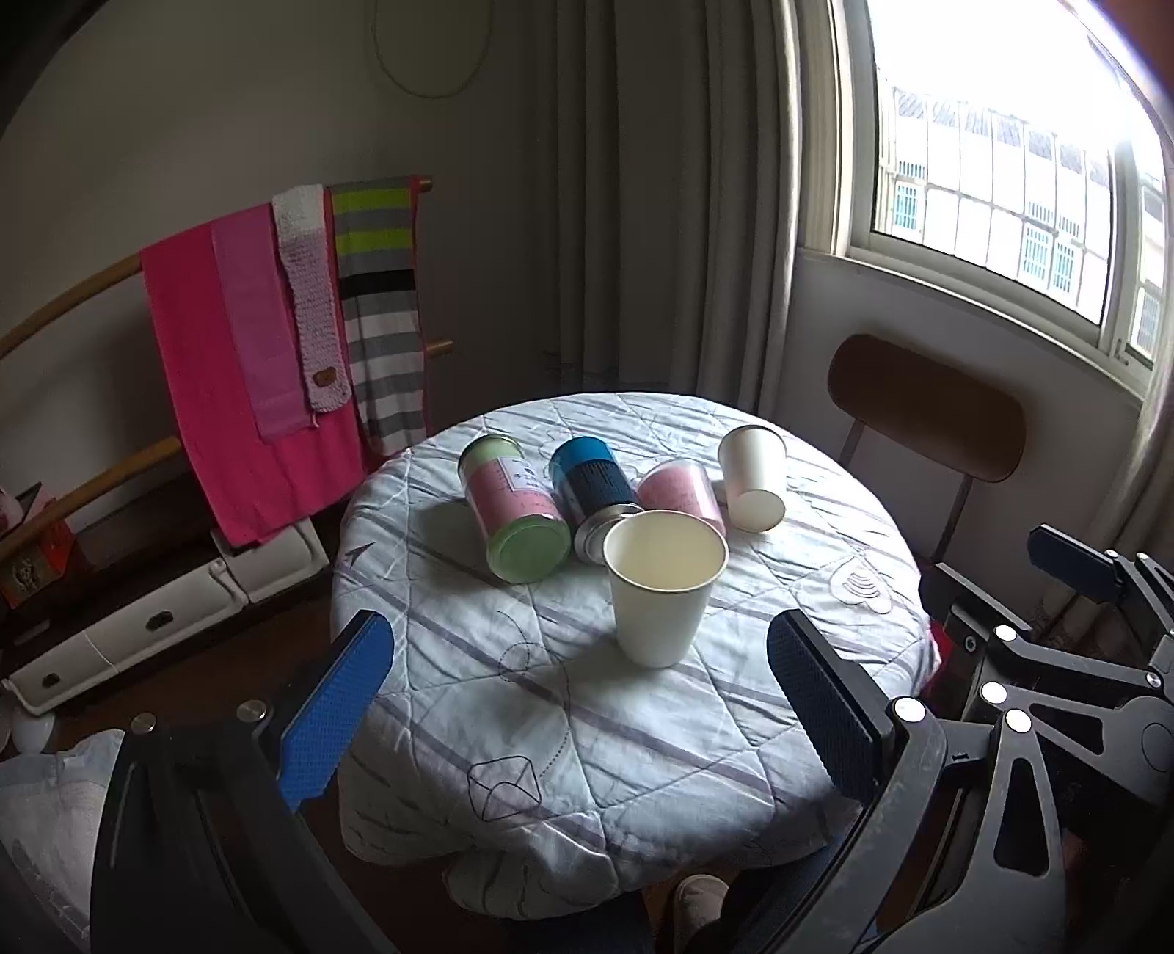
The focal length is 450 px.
**Question:** Suppose the blue-and-black can at (593, 492) doesn't move. Would the quilted cloth at (572, 776) have to travel farther from the camera or closer to the camera to reach it?
(1) farther (2) closer
**Answer:** 1

**Question:** Suppose the green-and-pink can at (523, 528) doesn't move. Would the quilted cloth at (572, 776) have to travel farther from the camera or closer to the camera to reach it?
(1) closer (2) farther
**Answer:** 2

**Question:** Hey, can you tell me if the green-and-pink can at (523, 528) is wider than 1 inch?
(1) Yes (2) No
**Answer:** 1

**Question:** If the robot picked up the white paper cup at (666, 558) and carried it over to the quilted cloth at (572, 776), would it move up or down in the image?
(1) up (2) down
**Answer:** 2

**Question:** Which way, up or down in the image, would the blue-and-black can at (593, 492) have to slide to end up at the quilted cloth at (572, 776)?
(1) down (2) up
**Answer:** 1

**Question:** If the green-and-pink can at (523, 528) is your reference, is the quilted cloth at (572, 776) up or down in this image?
(1) down (2) up
**Answer:** 1

